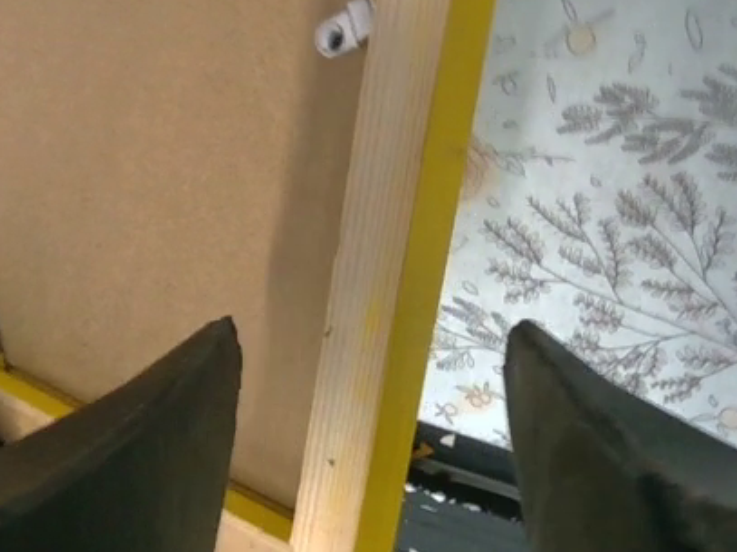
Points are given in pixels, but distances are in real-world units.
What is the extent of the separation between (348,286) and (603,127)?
15.0 centimetres

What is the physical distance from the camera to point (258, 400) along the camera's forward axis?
185mm

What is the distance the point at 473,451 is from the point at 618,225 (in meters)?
0.12

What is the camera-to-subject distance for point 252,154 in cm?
17.4

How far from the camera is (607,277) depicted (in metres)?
0.28

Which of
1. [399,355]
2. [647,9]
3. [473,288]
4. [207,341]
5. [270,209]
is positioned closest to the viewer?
[207,341]

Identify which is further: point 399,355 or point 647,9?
point 647,9

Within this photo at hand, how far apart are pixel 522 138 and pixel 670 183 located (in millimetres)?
52

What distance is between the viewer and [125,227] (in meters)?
0.20

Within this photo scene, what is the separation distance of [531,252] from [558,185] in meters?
0.03

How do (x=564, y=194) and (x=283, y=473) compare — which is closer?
(x=283, y=473)

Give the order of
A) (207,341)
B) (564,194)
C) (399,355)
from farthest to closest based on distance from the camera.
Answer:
(564,194) > (399,355) > (207,341)

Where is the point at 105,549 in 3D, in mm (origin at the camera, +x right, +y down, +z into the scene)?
(-26, 27, 79)

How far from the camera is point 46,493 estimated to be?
0.228 ft

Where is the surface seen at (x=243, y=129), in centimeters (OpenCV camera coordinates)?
(-2.8, -3.3, 17.4)

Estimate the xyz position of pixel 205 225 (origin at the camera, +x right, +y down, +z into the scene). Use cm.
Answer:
(-3.9, -1.2, 18.5)

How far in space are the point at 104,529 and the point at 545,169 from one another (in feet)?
0.74

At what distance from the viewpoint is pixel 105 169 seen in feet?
0.65

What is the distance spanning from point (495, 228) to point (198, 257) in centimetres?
13.7

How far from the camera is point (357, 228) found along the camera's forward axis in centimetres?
14.7

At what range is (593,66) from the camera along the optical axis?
256mm

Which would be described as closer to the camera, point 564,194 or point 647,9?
point 647,9

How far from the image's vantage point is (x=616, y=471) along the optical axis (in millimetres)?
79
